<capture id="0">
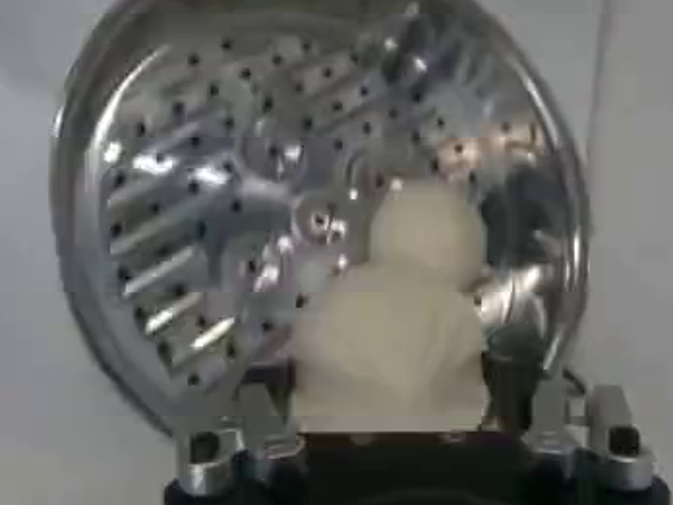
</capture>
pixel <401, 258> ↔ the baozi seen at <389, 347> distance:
7.0 inches
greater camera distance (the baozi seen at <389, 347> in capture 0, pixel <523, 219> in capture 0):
pixel <523, 219> in capture 0
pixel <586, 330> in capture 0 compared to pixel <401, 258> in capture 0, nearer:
pixel <401, 258> in capture 0
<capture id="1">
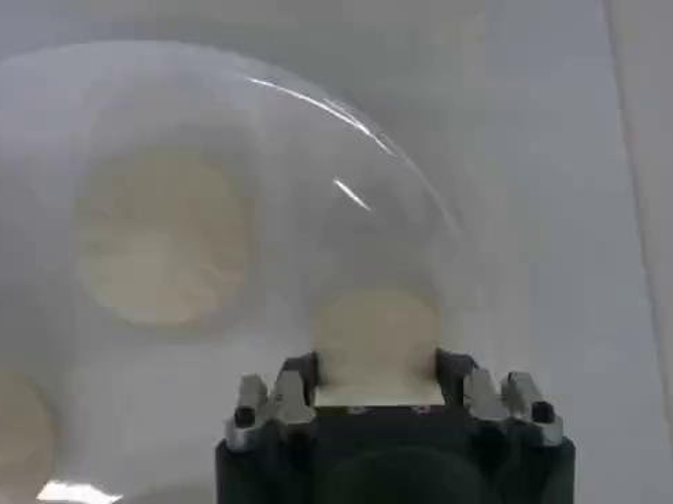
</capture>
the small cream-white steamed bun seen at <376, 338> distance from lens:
7.9 inches
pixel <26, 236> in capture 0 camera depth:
18.6 inches
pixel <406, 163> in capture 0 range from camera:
16.3 inches
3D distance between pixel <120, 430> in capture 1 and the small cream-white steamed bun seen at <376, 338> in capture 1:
4.9 inches
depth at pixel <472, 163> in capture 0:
16.8 inches
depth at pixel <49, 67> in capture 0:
20.0 inches
